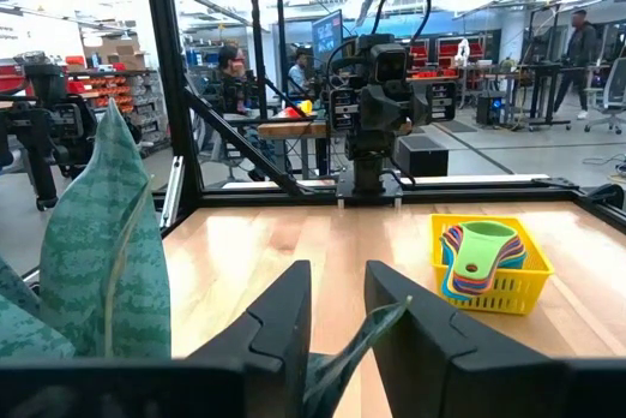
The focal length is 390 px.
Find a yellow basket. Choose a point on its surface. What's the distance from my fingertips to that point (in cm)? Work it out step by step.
Where the fingertips would meet: at (341, 283), depth: about 10.9 cm
Yellow basket: at (511, 298), depth: about 38.2 cm
Ahead = object depth - fingertip depth = 38.2 - 10.9 = 27.3 cm
Right of the fingertips: about 19.4 cm
Down from the fingertips: about 6.1 cm
Distance = sqrt(ahead^2 + right^2 + down^2) = sqrt(27.3^2 + 19.4^2 + 6.1^2) = 34.0 cm
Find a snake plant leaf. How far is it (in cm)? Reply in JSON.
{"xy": [82, 250], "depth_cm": 17.2}
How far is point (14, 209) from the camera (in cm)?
325.3
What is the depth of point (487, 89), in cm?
525.2
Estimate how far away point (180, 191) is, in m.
0.74
